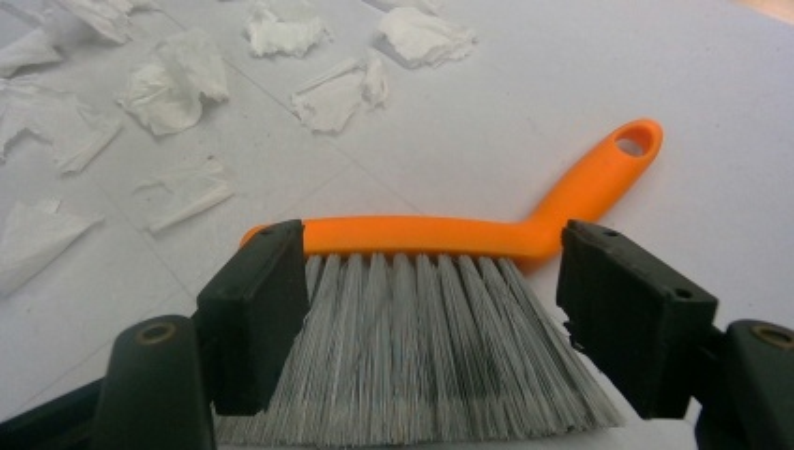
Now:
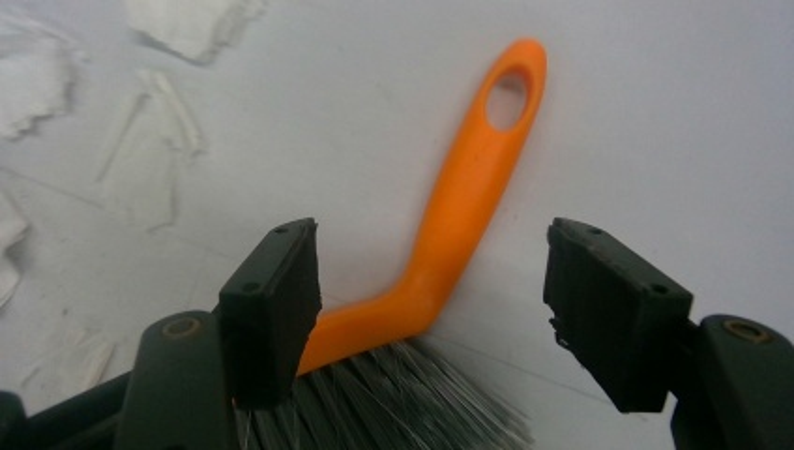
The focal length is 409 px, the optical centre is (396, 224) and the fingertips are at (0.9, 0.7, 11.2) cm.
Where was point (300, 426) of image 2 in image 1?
[384, 293]
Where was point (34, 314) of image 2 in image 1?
[186, 149]
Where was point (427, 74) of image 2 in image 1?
[569, 121]
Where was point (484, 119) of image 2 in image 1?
[612, 146]
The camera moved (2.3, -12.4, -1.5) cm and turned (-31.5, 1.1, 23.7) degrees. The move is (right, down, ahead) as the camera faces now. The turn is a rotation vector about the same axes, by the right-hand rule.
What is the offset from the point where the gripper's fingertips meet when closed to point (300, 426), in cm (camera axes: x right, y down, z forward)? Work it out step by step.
Match in image 1: (384, 293)
Lens distortion: small
With the camera's turn undone = (384, 293) rotated by (31.5, -1.1, -23.7) degrees = (357, 67)
Parallax in y = 67 - 426 = -359 px
Pixels from centre = 67 - 224 = -157 px
Depth = (focal length * move down - pixels from centre * move ahead) / parallax = (409 * (-12.4) - (-157) * (-1.5)) / (-359) = (-5071.6 - 235.5) / (-359) = -5307.1 / (-359) = 14.8 cm
Right of the camera = (x - centre x) * depth / focal length = (300 - 396) * 14.8 / 409 = -3.5 cm
Down from the camera = (y - centre y) * depth / focal length = (426 - 224) * 14.8 / 409 = 7.3 cm
Offset = (right, down, depth) - fingertips = (-3.5, 7.3, 14.8) - (0.9, 0.7, 11.2) = (-4.4, 6.6, 3.6) cm
Is that point where the fingertips would close? no
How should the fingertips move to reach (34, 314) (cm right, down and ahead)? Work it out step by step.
Match in image 1: (186, 149)
Lens distortion: small
With the camera's turn undone = (186, 149) rotated by (31.5, -1.1, -23.7) degrees = (58, -2)
Parallax in y = -2 - 314 = -316 px
Pixels from centre = -2 - 224 = -226 px
Depth = (focal length * move down - pixels from centre * move ahead) / parallax = (409 * (-12.4) - (-226) * (-1.5)) / (-316) = (-5071.6 - 339) / (-316) = -5410.6 / (-316) = 17.1 cm
Right of the camera: about -15.3 cm
Down from the camera: about 3.8 cm
Offset = (right, down, depth) - fingertips = (-15.3, 3.8, 17.1) - (0.9, 0.7, 11.2) = (-16.2, 3.1, 5.9) cm
Is that point where the fingertips would close? no
